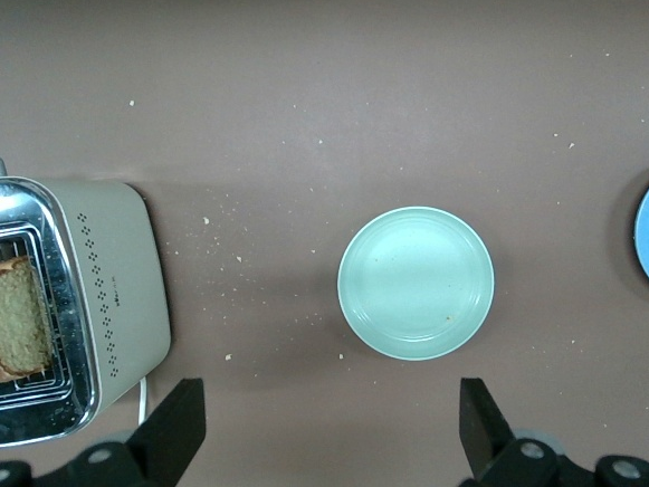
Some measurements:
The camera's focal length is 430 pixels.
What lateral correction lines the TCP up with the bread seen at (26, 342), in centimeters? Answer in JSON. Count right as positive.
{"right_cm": -28.9}
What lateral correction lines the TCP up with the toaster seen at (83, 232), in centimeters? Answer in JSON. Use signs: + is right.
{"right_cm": -25.8}
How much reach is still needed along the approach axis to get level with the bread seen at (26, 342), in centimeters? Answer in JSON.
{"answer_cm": 21.4}
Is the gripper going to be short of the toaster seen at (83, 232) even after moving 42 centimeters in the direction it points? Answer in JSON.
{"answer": false}
